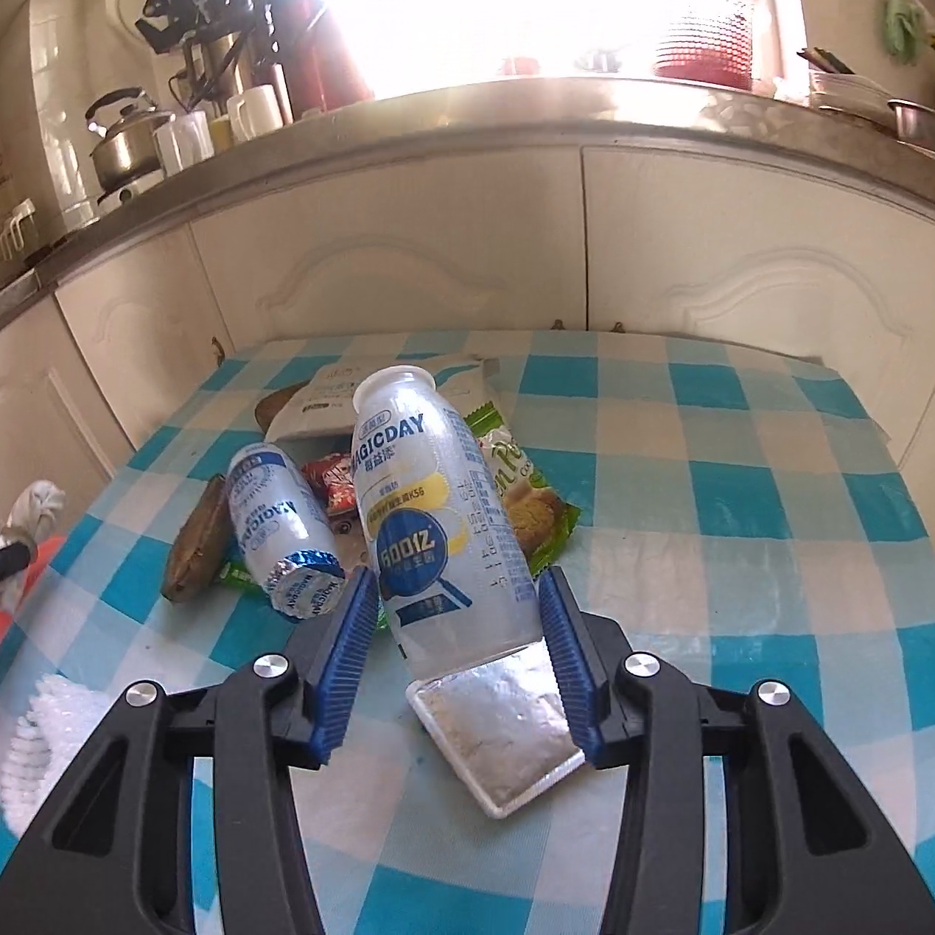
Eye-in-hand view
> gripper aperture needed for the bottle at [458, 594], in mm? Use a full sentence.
To fit around the bottle at [458, 594], the fingers should spread 38 mm.
